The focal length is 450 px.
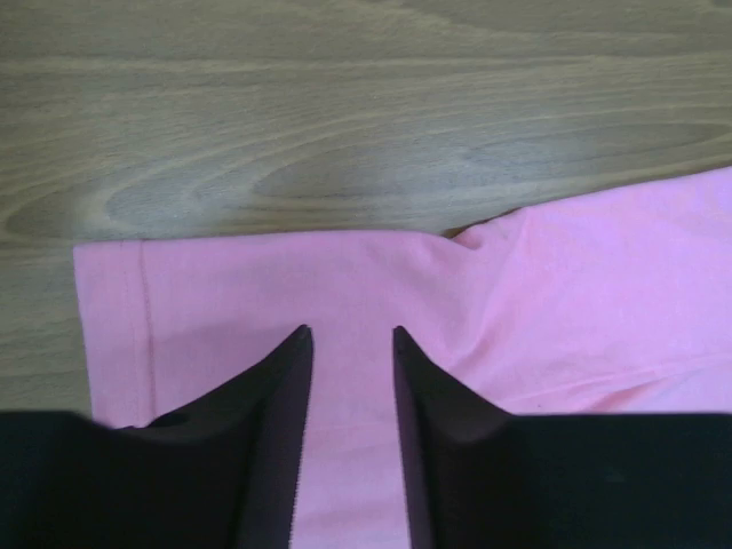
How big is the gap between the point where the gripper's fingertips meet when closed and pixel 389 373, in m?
0.064

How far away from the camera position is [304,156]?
0.619ft

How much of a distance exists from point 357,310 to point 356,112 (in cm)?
8.6

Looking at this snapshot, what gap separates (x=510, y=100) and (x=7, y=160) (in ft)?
0.684

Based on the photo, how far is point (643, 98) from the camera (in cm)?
22.2

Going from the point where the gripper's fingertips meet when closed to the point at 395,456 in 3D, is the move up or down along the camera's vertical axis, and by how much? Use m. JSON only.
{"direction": "down", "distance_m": 0.065}

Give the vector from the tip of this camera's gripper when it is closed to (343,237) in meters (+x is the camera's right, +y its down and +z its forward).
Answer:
(-0.005, -0.037, 0.045)

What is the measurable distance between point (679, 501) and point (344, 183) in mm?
177

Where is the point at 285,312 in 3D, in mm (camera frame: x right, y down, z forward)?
(-36, 14, 193)

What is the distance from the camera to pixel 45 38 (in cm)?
16.4

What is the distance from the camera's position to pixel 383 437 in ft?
0.688

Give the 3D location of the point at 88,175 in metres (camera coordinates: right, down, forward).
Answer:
(-0.109, -0.040, 0.172)

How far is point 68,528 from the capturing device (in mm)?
35

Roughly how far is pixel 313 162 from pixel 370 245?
4.2cm

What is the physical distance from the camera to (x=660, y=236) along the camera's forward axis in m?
0.231

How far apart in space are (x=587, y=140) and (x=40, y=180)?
0.239m

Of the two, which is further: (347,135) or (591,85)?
(591,85)

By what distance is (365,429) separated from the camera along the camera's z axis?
207mm

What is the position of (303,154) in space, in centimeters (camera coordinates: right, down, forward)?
(-2.8, -5.3, 18.9)

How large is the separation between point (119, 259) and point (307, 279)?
0.074 metres

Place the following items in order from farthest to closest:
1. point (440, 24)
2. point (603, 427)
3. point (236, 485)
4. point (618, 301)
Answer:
point (618, 301), point (440, 24), point (236, 485), point (603, 427)

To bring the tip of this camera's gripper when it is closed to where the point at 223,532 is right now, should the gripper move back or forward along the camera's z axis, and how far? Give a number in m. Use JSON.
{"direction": "back", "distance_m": 0.084}

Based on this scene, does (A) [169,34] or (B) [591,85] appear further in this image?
(B) [591,85]

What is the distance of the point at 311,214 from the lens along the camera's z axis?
19.2 cm

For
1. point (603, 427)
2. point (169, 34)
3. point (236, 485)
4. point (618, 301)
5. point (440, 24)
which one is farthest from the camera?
point (618, 301)

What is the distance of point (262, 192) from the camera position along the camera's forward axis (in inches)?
7.34
